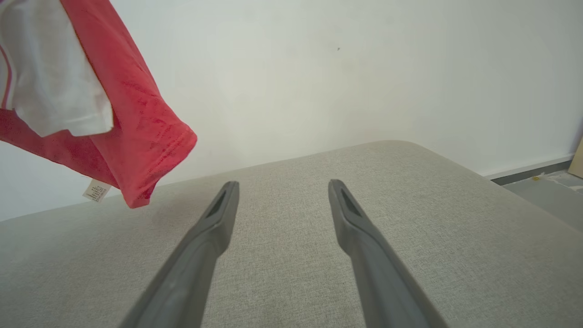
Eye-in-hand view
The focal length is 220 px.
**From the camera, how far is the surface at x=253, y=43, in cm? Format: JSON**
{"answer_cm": 52.2}

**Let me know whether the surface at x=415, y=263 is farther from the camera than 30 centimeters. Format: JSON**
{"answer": false}

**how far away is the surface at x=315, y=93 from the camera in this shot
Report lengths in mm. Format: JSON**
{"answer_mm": 589}

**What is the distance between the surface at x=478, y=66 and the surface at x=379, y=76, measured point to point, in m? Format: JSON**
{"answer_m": 0.285}

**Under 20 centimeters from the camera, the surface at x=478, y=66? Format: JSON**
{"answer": false}

